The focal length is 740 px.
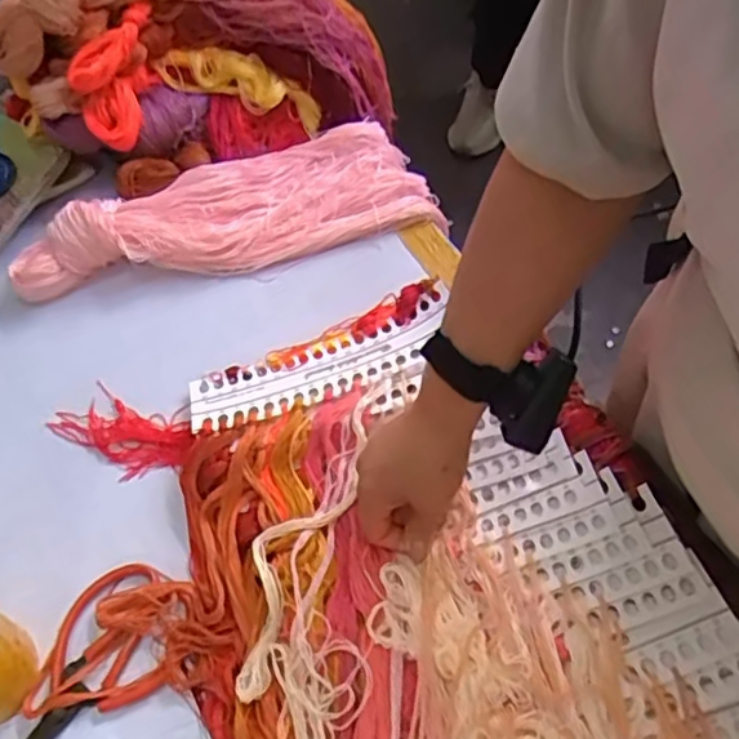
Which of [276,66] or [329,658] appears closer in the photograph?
[329,658]

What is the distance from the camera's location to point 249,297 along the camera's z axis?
0.757 m

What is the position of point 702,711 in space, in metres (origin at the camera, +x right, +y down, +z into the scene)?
(0.215, 0.221, 0.478)

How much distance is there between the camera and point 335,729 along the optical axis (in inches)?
19.41

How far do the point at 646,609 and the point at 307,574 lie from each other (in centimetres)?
24.4

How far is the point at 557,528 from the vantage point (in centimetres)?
55.6

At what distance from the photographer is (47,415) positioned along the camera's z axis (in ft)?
2.239

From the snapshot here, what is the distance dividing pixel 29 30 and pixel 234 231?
26.8cm

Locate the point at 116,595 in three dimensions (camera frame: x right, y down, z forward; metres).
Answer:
(-0.200, 0.179, 0.582)

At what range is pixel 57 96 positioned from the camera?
0.744 m

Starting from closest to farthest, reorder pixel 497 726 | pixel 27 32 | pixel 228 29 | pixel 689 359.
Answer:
pixel 689 359
pixel 497 726
pixel 27 32
pixel 228 29

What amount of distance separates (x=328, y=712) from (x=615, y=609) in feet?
0.695

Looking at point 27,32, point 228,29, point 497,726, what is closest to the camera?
point 497,726

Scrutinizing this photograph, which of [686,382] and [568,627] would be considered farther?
[568,627]

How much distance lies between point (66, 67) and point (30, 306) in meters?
0.243

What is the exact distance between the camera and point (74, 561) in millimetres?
621

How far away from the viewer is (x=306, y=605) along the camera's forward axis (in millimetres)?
536

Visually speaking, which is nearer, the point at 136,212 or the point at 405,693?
the point at 405,693

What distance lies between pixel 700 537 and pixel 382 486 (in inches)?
9.77

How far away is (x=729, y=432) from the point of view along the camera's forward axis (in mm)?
382

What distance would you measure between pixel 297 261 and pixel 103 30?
302mm

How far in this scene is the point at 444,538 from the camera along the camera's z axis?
578 mm

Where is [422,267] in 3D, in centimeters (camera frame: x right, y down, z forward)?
(5.6, -10.8, 78.1)
